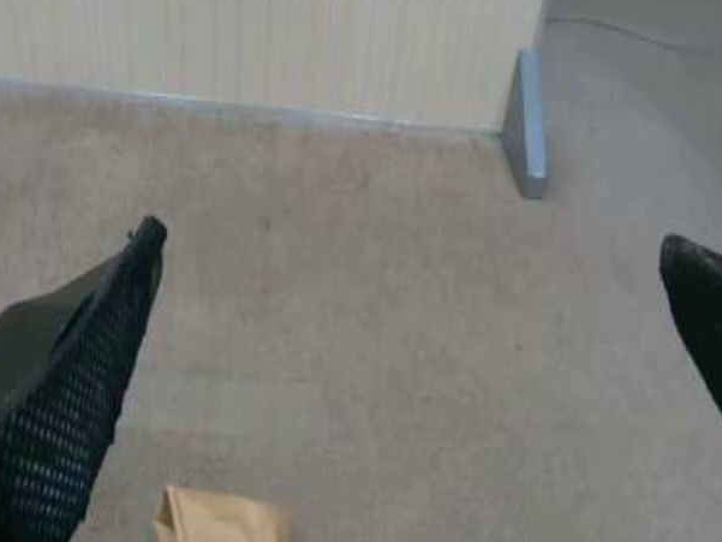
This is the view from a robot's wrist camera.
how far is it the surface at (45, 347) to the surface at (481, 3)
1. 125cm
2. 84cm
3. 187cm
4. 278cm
2. 84cm
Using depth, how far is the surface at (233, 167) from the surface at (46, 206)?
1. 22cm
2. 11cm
1. 22cm
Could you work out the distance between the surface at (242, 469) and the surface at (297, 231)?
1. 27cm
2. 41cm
1. 27cm
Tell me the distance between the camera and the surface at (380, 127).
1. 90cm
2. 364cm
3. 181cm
1. 90cm
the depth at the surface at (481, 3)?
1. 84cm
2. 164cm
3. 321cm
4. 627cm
1. 84cm
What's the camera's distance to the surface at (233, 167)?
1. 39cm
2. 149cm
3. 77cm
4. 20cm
3. 77cm
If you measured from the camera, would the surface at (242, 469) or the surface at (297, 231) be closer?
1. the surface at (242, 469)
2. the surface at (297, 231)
1. the surface at (242, 469)
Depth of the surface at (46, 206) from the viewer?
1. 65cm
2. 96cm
1. 65cm
